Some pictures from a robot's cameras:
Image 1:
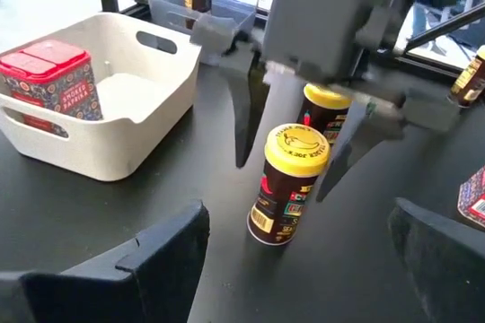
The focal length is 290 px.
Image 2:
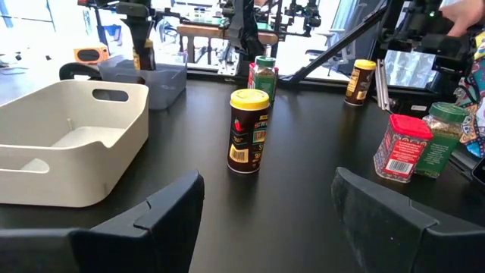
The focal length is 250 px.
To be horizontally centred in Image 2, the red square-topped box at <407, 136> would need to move left.
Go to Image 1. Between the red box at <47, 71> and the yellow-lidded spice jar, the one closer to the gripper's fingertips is the yellow-lidded spice jar.
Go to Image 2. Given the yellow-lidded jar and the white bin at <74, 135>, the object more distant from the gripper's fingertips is the white bin.
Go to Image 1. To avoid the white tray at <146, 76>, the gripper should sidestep right.
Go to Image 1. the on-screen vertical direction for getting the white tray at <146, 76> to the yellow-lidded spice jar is down
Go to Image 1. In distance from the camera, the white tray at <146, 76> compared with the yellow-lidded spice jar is farther.
